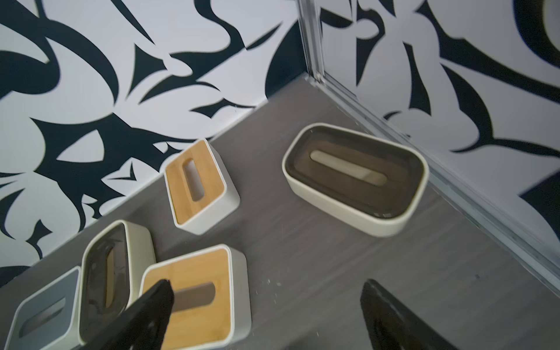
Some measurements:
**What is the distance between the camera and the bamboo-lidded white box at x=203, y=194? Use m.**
~0.391 metres

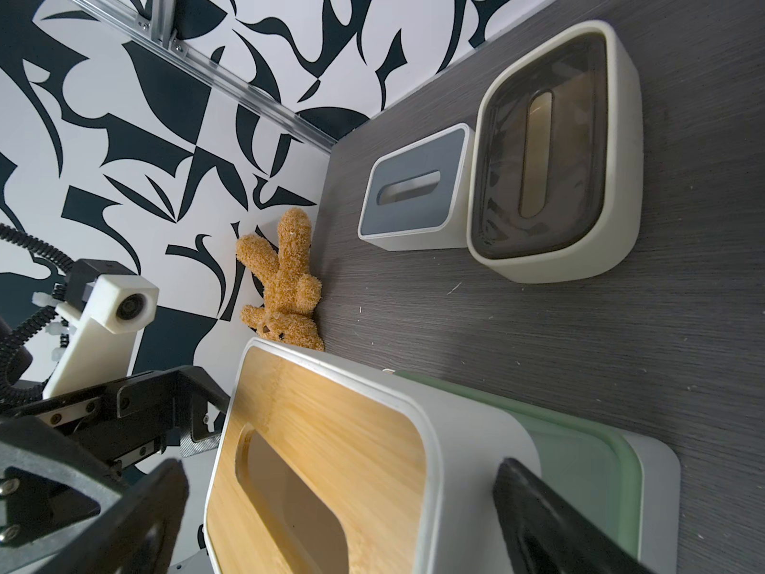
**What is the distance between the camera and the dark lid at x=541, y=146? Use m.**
~0.281 metres

